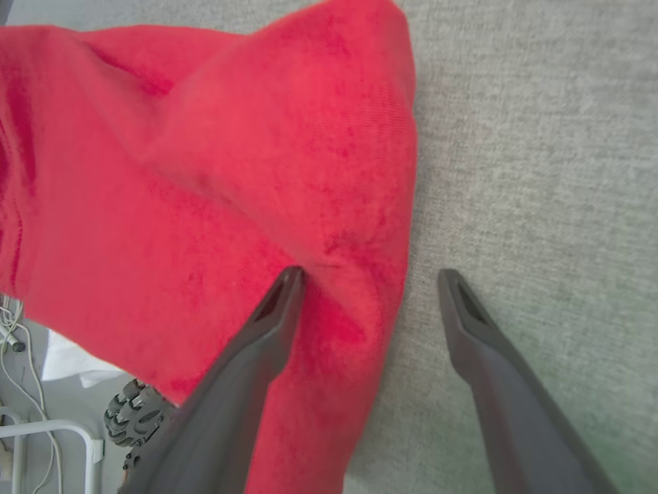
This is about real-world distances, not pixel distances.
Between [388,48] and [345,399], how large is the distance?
0.099 m

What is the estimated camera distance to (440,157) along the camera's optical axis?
0.323 ft

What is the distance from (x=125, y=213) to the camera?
147 mm

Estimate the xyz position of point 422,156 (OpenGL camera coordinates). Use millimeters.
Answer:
(29, 28, -102)

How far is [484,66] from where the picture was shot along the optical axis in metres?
0.091

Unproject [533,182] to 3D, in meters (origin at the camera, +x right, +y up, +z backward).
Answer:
(0.054, 0.017, -0.085)

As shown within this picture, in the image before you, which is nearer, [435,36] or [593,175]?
[593,175]

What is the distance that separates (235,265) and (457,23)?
107 millimetres

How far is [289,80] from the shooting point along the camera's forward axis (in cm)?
8.9

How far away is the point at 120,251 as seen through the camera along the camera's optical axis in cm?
14.8

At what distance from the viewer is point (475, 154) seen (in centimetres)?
9.3

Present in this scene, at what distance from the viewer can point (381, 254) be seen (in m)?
0.093

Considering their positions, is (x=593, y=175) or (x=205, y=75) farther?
(x=205, y=75)

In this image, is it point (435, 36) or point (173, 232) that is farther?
point (173, 232)

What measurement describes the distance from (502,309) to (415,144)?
0.167 ft

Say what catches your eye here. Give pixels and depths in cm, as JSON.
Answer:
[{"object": "garment", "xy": [195, 171], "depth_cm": 10.6}]

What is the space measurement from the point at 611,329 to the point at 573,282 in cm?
1.4

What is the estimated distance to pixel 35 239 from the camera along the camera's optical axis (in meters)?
0.174
